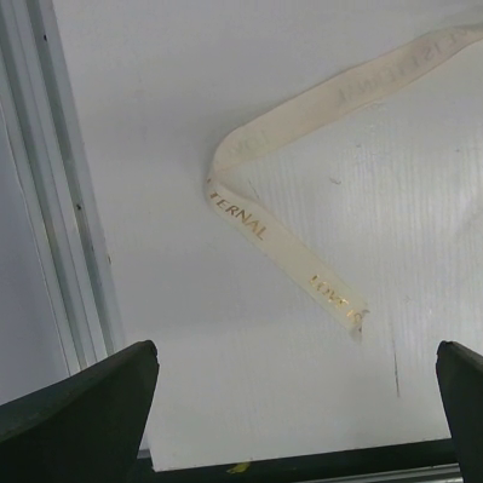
| the cream ribbon horizontal offset from tool tip (mm; use signs: + is right) | +41 |
| remaining end effector advance to the cream ribbon (mm) | 239 |
